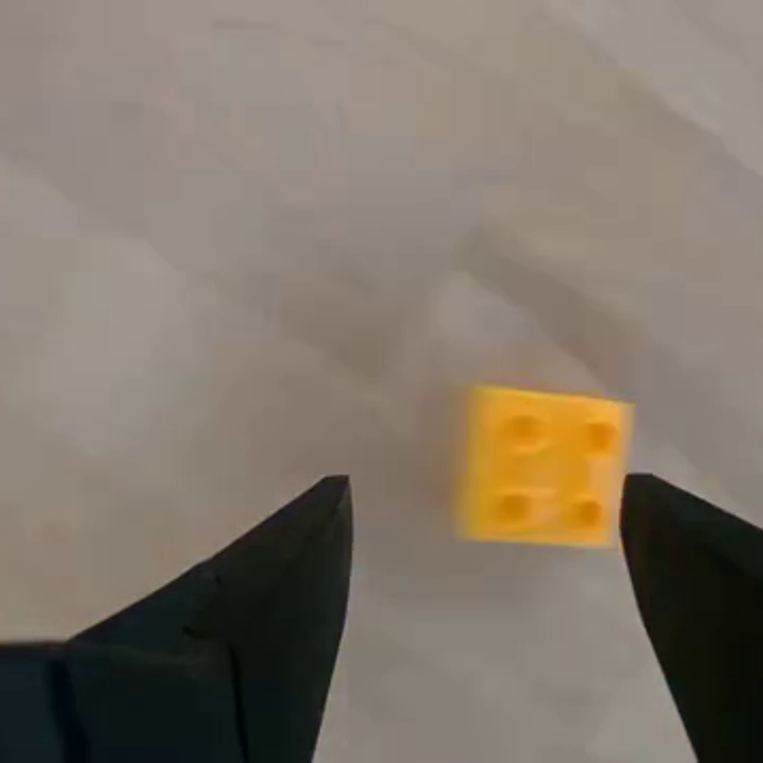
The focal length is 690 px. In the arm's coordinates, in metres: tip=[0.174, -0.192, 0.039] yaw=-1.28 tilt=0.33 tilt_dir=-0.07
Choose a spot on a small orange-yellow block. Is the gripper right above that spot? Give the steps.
Small orange-yellow block: at (545, 437)
Where the gripper would land: (441, 458)
Gap right in the image ≈ 0.018 m
Gap up in the image ≈ 0.007 m
Image right, in the arm's axes = (cos(yaw), sin(yaw)) = (cos(-1.28), sin(-1.28)) = (0.287, -0.958)
Image up, in the arm's axes = (-sin(yaw), cos(yaw)) = (0.958, 0.287)
Move = gap right · image right + gap up · image up = 0.018 · (0.287, -0.958) + 0.007 · (0.958, 0.287) = (0.012, -0.015) m
New position = tip + move = (0.174, -0.192) + (0.012, -0.015) = (0.186, -0.207) m
Distance to move = √(0.012² + (-0.015)²) = 0.019 m
Lined up (within 0.02 m)? 0.019 < 0.02, so yes
